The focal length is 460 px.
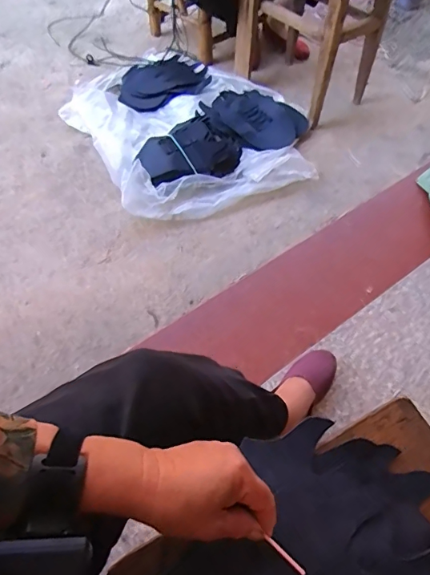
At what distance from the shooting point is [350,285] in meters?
1.040

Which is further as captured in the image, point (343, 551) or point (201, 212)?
point (201, 212)

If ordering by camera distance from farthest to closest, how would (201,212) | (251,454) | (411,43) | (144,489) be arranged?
(411,43) > (201,212) > (251,454) > (144,489)

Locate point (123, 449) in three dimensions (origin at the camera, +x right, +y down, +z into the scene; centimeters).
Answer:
(-7.0, 12.4, 35.4)

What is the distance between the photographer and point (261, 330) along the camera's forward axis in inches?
38.35

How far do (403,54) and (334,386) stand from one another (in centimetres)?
135.3

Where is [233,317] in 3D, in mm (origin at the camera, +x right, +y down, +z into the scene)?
(40, 64, 991)

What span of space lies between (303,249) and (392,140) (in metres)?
0.513

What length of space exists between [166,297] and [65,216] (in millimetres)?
402

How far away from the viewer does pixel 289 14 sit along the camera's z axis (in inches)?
50.80

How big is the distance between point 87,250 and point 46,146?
41.2cm

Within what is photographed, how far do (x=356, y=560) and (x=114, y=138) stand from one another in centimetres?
116.6

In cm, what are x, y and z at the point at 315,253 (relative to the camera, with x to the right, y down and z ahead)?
(23.9, -8.1, 107.8)

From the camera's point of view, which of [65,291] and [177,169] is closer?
[65,291]

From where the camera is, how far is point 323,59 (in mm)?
1224

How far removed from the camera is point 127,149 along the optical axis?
128.5cm

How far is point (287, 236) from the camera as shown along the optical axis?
1.116 meters

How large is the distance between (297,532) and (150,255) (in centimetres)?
79.9

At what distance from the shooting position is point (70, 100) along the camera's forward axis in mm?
1410

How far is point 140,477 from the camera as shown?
333mm

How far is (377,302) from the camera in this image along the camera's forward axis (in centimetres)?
102.2

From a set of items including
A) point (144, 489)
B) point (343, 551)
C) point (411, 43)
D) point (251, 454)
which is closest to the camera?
point (144, 489)

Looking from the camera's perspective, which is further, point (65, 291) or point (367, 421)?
point (65, 291)
